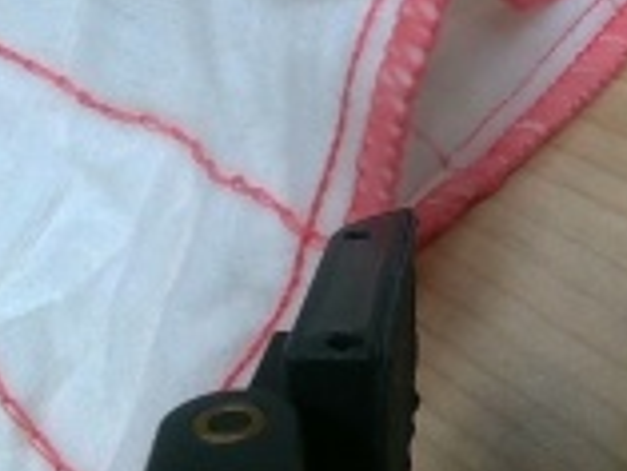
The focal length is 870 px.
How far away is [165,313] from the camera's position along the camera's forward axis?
13.9 centimetres

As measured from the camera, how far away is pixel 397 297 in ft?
0.272

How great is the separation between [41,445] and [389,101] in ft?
0.238

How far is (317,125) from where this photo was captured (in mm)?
145

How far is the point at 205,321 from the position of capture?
136mm

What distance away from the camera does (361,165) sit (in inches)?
5.50

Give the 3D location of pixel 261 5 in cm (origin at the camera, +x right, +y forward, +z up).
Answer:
(-0.8, 15.4, 4.0)

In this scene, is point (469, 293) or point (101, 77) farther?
point (101, 77)

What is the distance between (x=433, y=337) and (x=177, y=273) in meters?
0.042

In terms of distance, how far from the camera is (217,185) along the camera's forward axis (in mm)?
148

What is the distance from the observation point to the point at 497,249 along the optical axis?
135 mm

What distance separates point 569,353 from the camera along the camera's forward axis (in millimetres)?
123

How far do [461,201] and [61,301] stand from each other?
2.57 inches

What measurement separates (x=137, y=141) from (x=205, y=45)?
0.020m

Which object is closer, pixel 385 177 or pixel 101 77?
pixel 385 177

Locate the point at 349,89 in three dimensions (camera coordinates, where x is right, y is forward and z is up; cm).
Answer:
(0.6, 14.3, 2.4)

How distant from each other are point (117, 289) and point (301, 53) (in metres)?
0.049

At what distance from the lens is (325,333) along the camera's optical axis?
0.076 m

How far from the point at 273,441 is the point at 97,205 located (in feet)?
0.307

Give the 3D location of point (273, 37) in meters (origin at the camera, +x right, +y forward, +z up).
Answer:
(-0.006, 0.152, 0.034)
